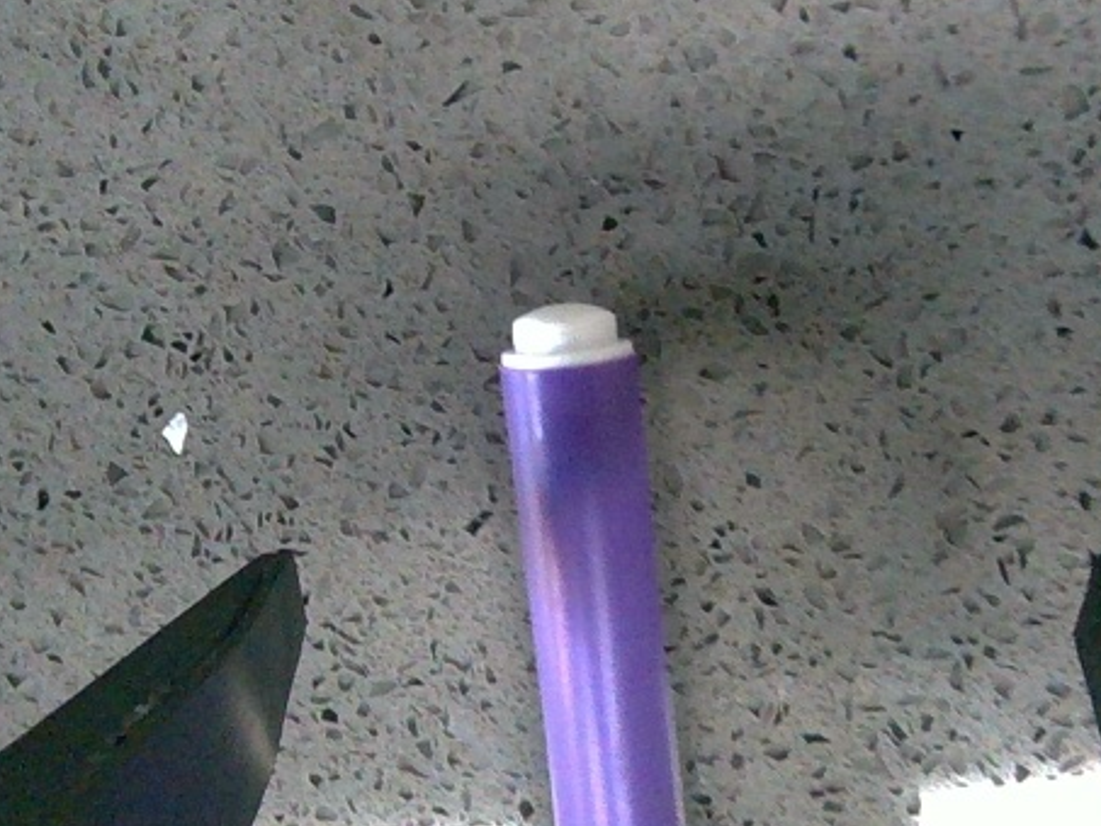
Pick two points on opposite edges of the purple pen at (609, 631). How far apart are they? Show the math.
Actual size ≈ 1.5 cm
Endpoints: (535, 639), (660, 626)
Size in the image = √((660 − 535)² + (639 − 626)²) = 126 px
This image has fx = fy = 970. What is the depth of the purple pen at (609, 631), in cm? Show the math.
Depth = focal length × actual size / size in the image = 970 × 1.5 / 126 = 11.5 cm
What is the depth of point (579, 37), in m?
0.11
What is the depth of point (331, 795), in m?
0.13
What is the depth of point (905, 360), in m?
0.12
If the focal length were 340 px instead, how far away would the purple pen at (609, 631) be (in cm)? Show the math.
Depth = focal length × actual size / size in the image = 340 × 1.5 / 126 = 4.0 cm
